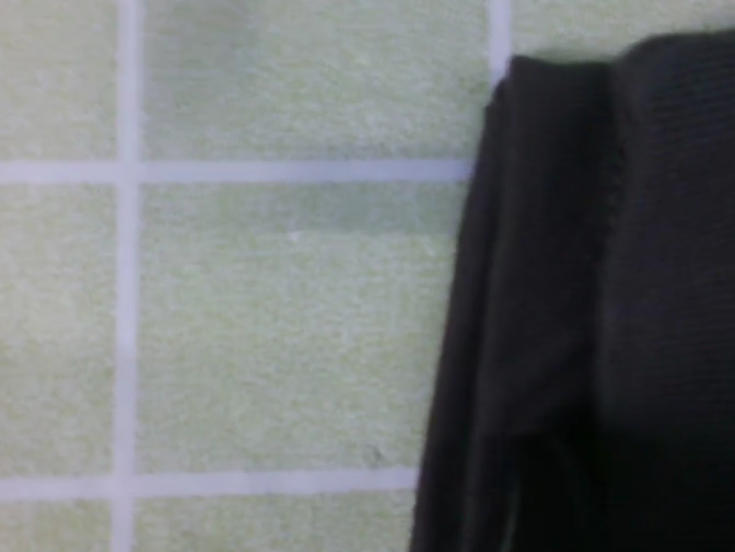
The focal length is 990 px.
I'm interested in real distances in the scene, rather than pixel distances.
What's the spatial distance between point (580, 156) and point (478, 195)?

~1.3 cm

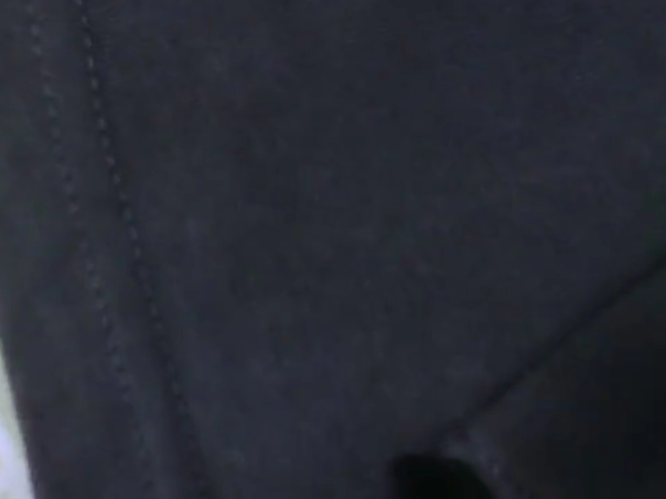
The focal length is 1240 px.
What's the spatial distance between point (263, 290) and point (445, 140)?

~3.0 cm

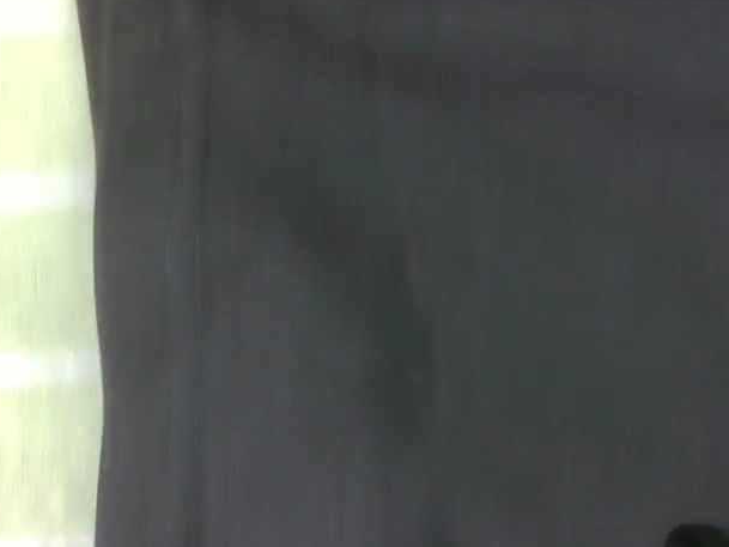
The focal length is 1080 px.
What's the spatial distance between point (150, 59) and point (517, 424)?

~11.6 cm

